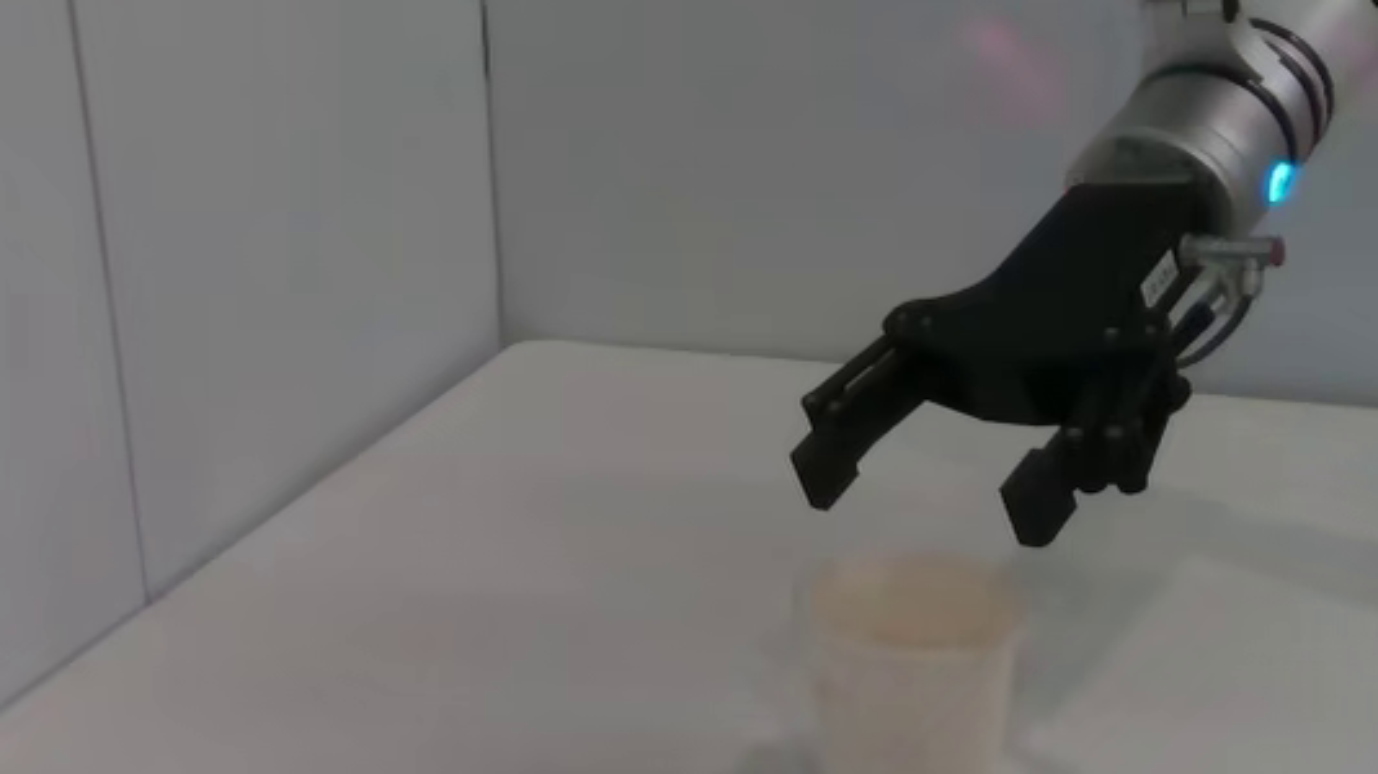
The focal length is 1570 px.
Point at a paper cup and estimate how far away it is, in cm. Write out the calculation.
Position in the image: (912, 705)
Edge pixels: (814, 709), (1010, 709)
Apparent size = 1010 - 814 = 196 px
Real size ≈ 6.1 cm
Distance from the camera = focal length * real size / apparent size = 1570 * 6.1 / 196 = 48.9 cm
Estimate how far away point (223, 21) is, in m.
0.745
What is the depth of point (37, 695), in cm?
64.0
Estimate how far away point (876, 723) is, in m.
0.500
